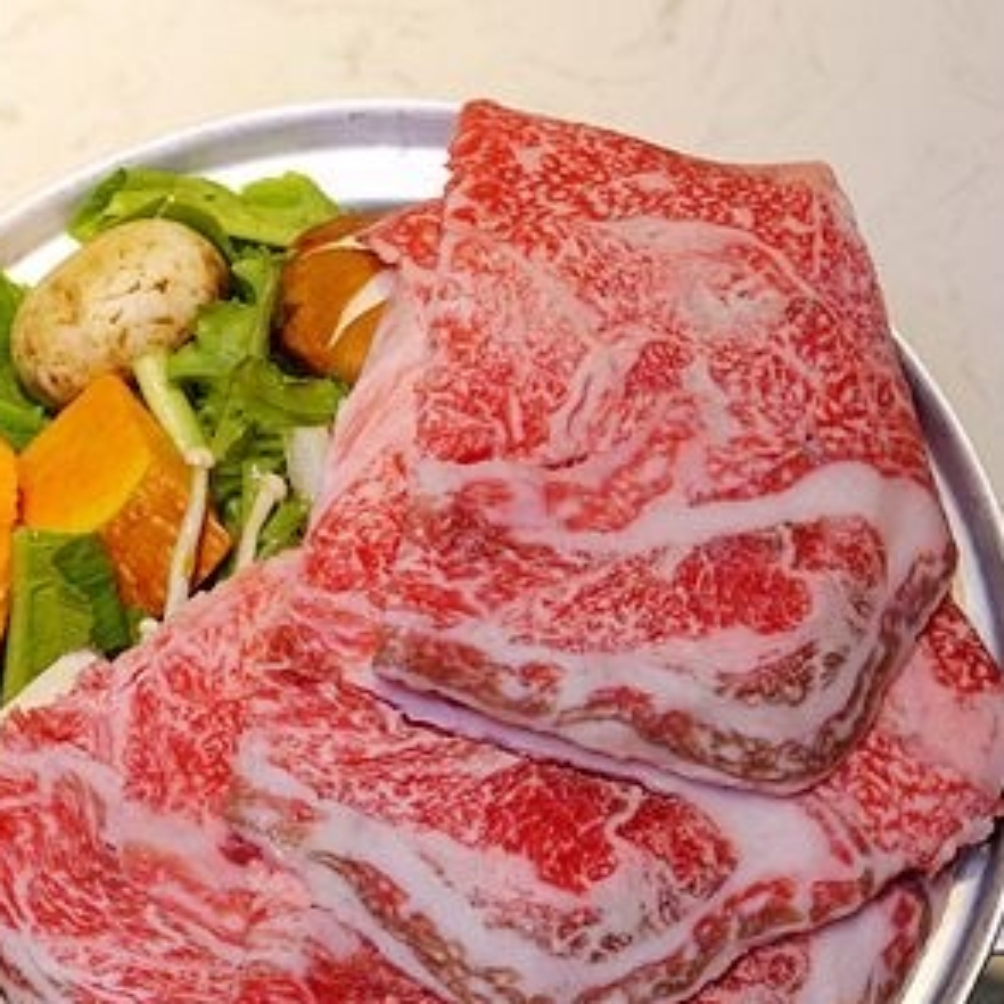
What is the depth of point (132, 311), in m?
0.47
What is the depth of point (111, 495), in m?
0.47
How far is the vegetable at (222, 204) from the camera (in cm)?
50.0
